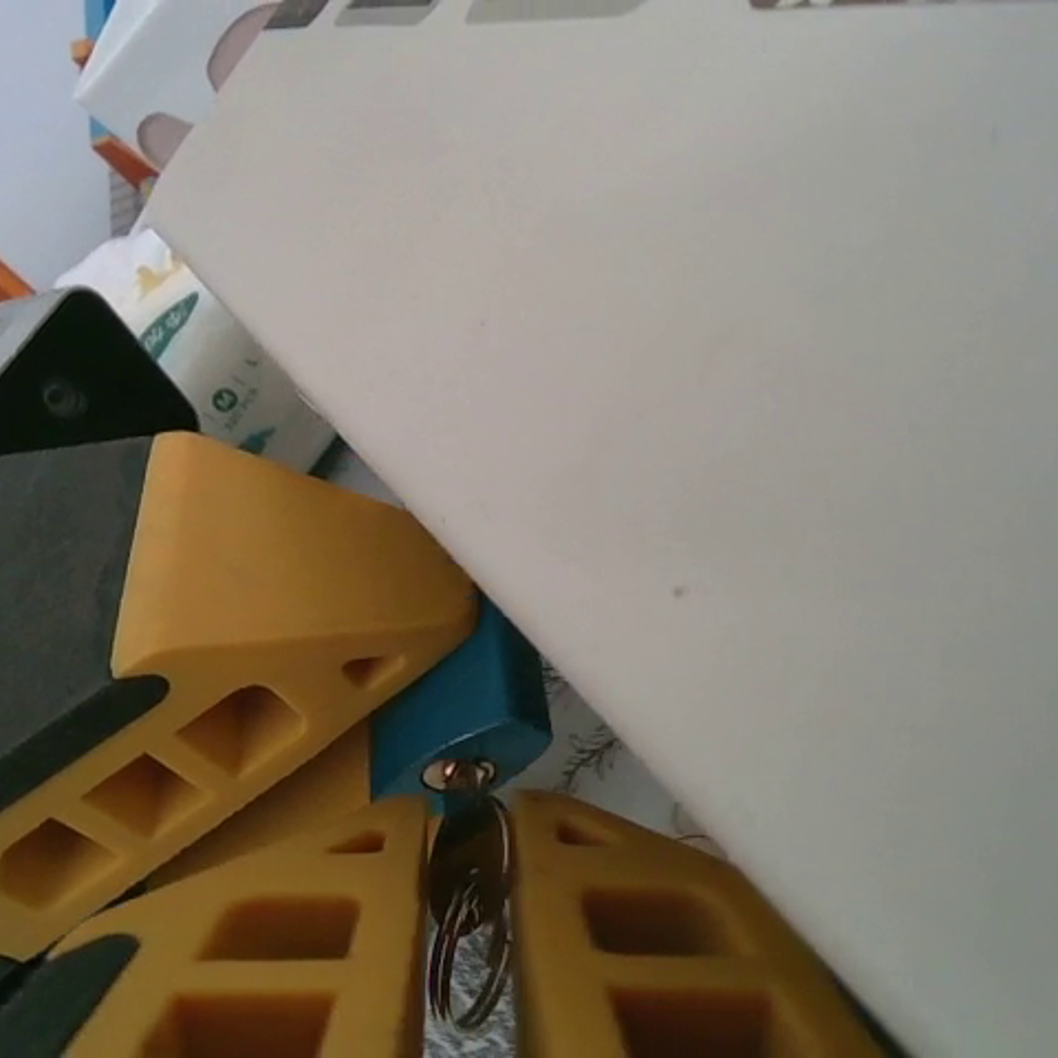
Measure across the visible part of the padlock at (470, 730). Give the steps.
True span ≈ 1.6 cm
Opposite edges: (415, 683), (519, 772)
Span in the image = √((519 - 415)² + (772 - 683)²) = 137 px
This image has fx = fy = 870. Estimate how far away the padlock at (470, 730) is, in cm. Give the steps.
Depth = focal length × true span / span in the image = 870 × 1.6 / 137 = 10.2 cm
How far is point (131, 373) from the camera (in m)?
0.171
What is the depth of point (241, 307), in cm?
11.4
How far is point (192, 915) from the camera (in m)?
0.068
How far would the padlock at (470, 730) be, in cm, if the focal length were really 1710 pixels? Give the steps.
Depth = focal length × true span / span in the image = 1710 × 1.6 / 137 = 20.0 cm
